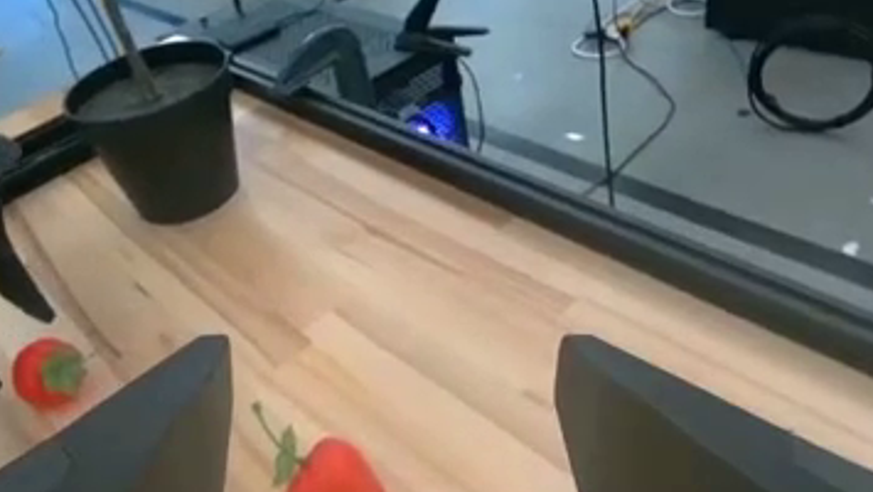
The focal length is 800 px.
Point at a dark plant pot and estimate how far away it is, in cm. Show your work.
Position in the image: (165, 136)
Opposite edges: (111, 170), (229, 86)
Size in the image = sqrt((229 - 111)^2 + (170 - 86)^2) = 145 px
Real size: about 10.0 cm
Distance = focal length * real size / size in the image = 800 * 10.0 / 145 = 55.2 cm
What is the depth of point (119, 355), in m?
0.480
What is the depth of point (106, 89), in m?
0.588
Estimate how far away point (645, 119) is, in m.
2.110
